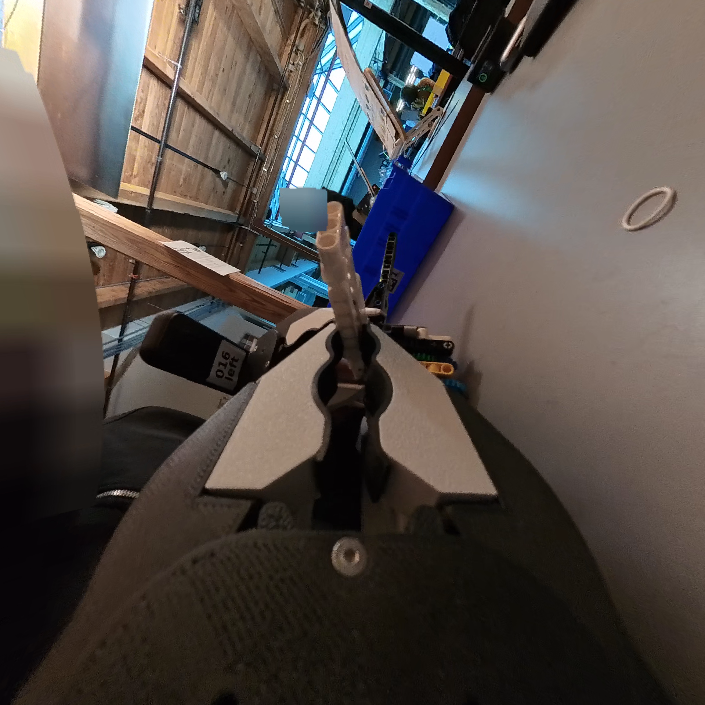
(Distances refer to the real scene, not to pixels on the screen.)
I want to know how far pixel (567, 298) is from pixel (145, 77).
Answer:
4.42 metres.
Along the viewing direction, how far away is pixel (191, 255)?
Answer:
1.89 metres.
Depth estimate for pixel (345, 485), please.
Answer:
0.29 metres.
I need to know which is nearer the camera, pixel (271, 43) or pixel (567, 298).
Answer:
Pixel (567, 298).
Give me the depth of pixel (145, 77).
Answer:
2.92 metres.
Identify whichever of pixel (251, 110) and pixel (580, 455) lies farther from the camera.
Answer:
Pixel (251, 110).
